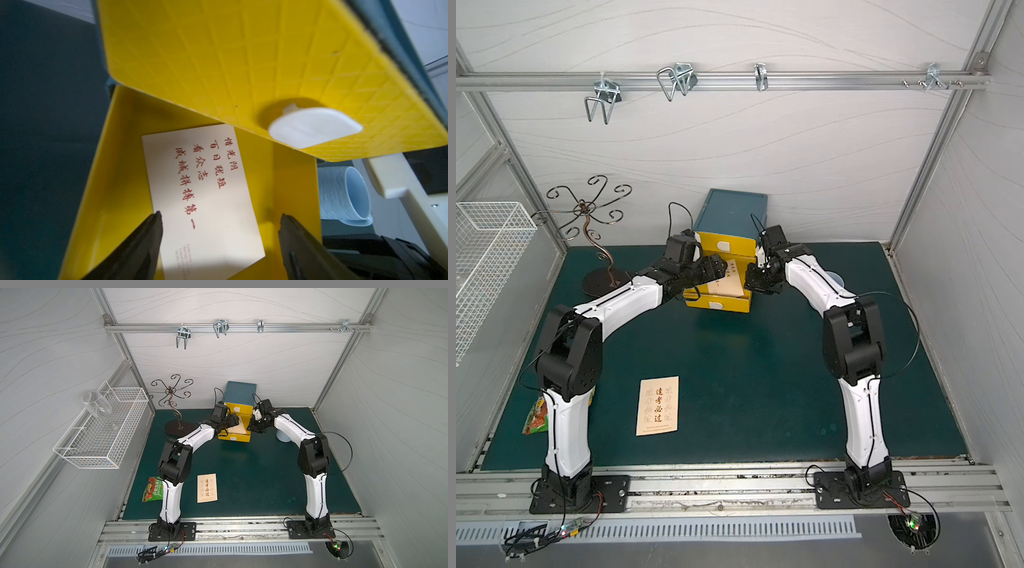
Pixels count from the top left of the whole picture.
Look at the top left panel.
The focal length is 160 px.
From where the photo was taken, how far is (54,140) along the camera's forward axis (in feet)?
0.556

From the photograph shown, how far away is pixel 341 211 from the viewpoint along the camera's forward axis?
28.8 centimetres

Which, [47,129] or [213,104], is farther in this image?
[47,129]

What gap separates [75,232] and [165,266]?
77 mm

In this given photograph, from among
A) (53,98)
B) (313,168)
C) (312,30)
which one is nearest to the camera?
(312,30)

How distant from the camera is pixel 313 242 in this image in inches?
2.76

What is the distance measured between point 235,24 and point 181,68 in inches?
0.98

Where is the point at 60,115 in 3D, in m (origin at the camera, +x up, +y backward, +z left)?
(0.022, -0.178, 0.184)

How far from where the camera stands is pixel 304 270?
0.233 ft

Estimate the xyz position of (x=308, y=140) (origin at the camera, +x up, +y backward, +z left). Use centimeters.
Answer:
(-0.2, -8.9, -4.9)

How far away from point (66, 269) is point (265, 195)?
16.4cm

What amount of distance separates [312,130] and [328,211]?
0.314 m

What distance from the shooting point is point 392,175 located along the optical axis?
0.356 ft

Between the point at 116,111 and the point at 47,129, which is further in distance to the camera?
the point at 47,129

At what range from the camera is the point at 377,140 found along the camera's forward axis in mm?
99

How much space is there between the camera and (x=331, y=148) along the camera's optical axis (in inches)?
4.39

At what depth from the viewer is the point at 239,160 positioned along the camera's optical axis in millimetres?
178

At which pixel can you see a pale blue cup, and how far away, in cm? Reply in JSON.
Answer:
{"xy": [344, 193], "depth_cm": 27.8}
